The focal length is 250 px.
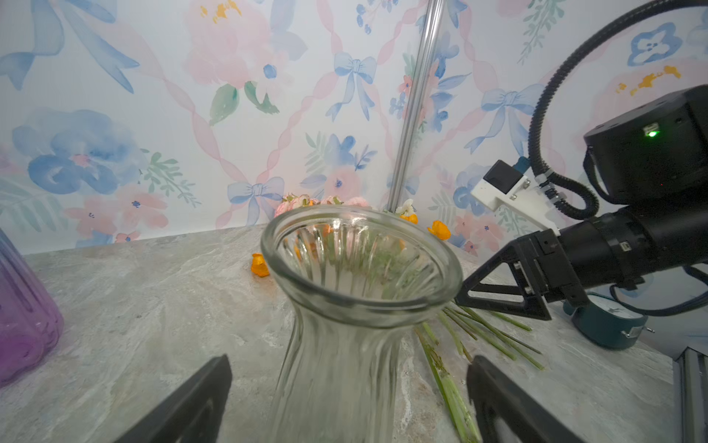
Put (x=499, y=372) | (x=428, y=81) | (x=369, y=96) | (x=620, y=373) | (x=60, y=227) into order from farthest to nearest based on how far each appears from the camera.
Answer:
1. (x=428, y=81)
2. (x=369, y=96)
3. (x=60, y=227)
4. (x=620, y=373)
5. (x=499, y=372)

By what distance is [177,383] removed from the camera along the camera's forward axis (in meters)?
0.265

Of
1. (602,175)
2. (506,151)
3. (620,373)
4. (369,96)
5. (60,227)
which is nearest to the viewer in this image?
(602,175)

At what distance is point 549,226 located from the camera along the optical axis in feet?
0.795

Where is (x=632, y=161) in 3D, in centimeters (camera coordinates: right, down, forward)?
(22.5, -4.8, 19.6)

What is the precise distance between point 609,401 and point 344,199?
66.6cm

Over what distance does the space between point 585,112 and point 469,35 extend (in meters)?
0.341

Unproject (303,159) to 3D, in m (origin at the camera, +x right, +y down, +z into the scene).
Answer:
(-0.124, -0.168, 0.671)

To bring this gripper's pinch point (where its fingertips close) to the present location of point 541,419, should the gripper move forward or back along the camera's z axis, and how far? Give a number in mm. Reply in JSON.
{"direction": "back", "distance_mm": 31}

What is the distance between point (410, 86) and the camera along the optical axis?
79.4 cm

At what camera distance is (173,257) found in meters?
0.457

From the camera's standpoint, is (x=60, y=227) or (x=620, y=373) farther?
(x=60, y=227)

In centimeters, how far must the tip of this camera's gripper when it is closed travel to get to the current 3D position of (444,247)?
7.8

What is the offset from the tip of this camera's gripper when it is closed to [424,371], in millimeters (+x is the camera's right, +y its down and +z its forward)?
(97, 126, 224)

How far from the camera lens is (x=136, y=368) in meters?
0.273

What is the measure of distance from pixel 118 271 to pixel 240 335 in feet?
0.832

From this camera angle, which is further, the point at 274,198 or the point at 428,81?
the point at 428,81

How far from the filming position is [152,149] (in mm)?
478

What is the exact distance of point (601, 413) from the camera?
30.4 centimetres

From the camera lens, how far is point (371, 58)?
2.233 feet

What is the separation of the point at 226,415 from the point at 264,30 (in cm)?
62.1

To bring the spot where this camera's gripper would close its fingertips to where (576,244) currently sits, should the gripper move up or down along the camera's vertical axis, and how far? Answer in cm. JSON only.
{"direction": "up", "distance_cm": 3.4}

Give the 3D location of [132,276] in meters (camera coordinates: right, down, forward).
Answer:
(-0.349, 0.076, 0.399)

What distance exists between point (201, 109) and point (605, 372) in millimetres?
809

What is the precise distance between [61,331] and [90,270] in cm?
13.7

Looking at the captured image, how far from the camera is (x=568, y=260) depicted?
0.212 m
